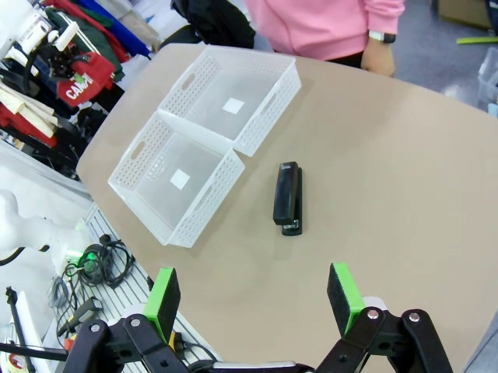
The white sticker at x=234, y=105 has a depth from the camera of 63 cm.
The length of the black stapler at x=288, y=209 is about 12 cm.
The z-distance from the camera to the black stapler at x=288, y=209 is 41 cm.
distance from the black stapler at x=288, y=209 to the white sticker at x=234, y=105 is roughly 33 cm
